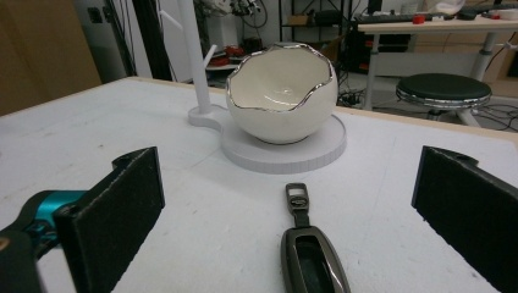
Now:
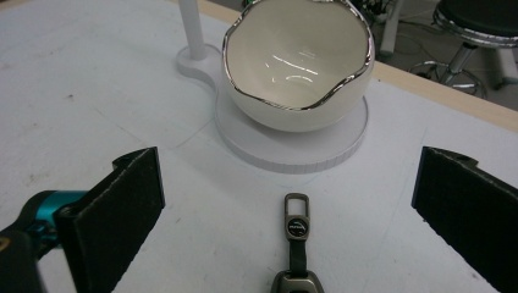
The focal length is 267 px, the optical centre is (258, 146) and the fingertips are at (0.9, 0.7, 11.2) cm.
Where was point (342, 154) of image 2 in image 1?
[329, 153]
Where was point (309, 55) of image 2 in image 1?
[288, 92]
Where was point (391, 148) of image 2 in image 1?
[369, 151]
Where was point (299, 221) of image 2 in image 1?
[300, 198]
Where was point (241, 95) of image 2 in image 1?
[242, 111]
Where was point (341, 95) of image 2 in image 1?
[315, 99]
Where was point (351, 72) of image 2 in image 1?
[319, 83]
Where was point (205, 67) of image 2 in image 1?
[212, 116]
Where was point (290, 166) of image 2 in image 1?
[286, 164]
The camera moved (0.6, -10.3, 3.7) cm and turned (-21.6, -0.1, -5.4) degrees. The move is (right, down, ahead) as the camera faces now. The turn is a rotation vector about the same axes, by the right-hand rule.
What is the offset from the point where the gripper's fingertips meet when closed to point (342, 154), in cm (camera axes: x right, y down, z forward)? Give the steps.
Same point in image 1: (329, 153)
Lens distortion: small
With the camera's turn undone = (329, 153) rotated by (21.6, 0.1, 5.4) degrees = (338, 56)
Disparity in y = 56 - 154 = -98 px
Pixels from centre = 56 - 146 = -90 px
Depth = (focal length * move down - pixels from centre * move ahead) / disparity = (267 * (-10.3) - (-90) * 3.7) / (-98) = (-2750.1 - (-333)) / (-98) = -2417.1 / (-98) = 24.7 cm
Right of the camera = (x - centre x) * depth / focal length = (342 - 258) * 24.7 / 267 = 7.8 cm
Down from the camera = (y - centre y) * depth / focal length = (154 - 146) * 24.7 / 267 = 0.7 cm
From the fingertips = (right, down, depth) - fingertips = (7.8, 0.7, 24.7) - (0.9, 0.7, 11.2) = (6.9, 0.0, 13.5) cm
Between the fingers? no
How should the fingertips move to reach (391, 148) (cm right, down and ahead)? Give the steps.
Same point in image 1: (369, 151)
Lens distortion: small
With the camera's turn undone = (369, 151) rotated by (21.6, 0.1, 5.4) degrees = (380, 58)
Disparity in y = 58 - 148 = -90 px
Pixels from centre = 58 - 146 = -88 px
Depth = (focal length * move down - pixels from centre * move ahead) / disparity = (267 * (-10.3) - (-88) * 3.7) / (-90) = (-2750.1 - (-325.6)) / (-90) = -2424.5 / (-90) = 26.9 cm
Right of the camera = (x - centre x) * depth / focal length = (391 - 258) * 26.9 / 267 = 13.4 cm
Down from the camera = (y - centre y) * depth / focal length = (148 - 146) * 26.9 / 267 = 0.2 cm
From the fingertips = (right, down, depth) - fingertips = (13.4, 0.2, 26.9) - (0.9, 0.7, 11.2) = (12.5, -0.5, 15.7) cm
Between the fingers? no
